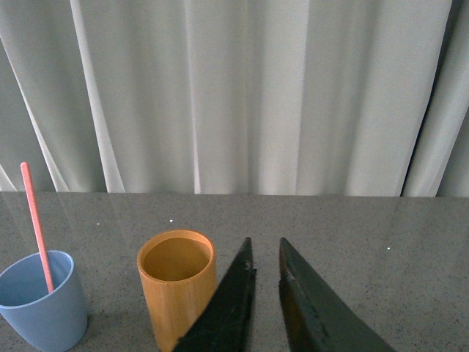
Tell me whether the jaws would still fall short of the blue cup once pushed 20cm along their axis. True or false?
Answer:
False.
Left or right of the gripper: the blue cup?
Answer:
The side of the gripper that the blue cup is on is the left.
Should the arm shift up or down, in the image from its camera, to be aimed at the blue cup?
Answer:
For pointing at the blue cup, the required shift in the wrist image is down.
